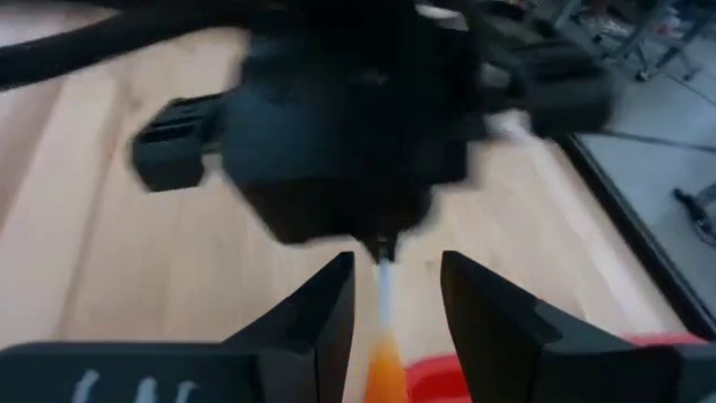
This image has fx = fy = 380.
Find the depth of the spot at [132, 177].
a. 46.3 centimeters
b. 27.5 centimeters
b
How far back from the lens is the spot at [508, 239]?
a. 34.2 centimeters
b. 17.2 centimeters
a
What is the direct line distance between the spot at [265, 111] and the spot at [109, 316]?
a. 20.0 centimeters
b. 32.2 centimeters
a
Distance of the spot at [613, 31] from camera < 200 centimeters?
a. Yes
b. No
b
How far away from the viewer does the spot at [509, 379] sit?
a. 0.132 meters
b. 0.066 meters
b
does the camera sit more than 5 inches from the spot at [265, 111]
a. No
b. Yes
a
